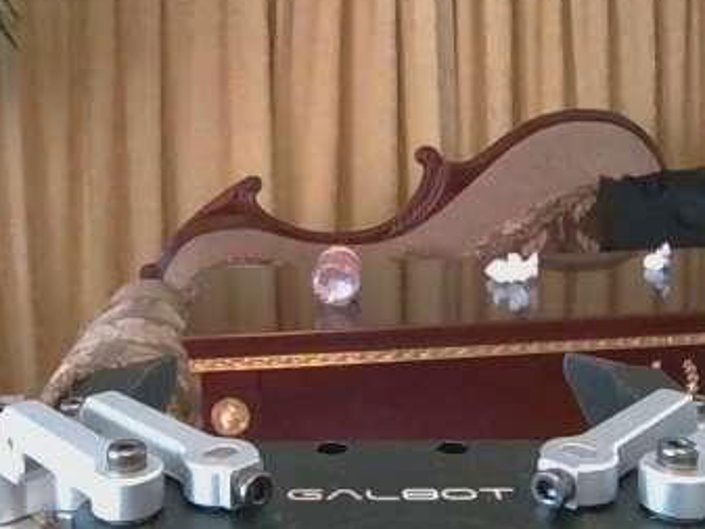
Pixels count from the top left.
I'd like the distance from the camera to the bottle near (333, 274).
The scene depth at the bottle near (333, 274) is 109 cm.

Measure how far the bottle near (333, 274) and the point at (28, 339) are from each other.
In the real scene, the bottle near (333, 274) and the point at (28, 339) are separated by 222 cm, point to point.

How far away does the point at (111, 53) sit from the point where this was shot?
In this image, the depth of the point at (111, 53) is roughly 291 cm.

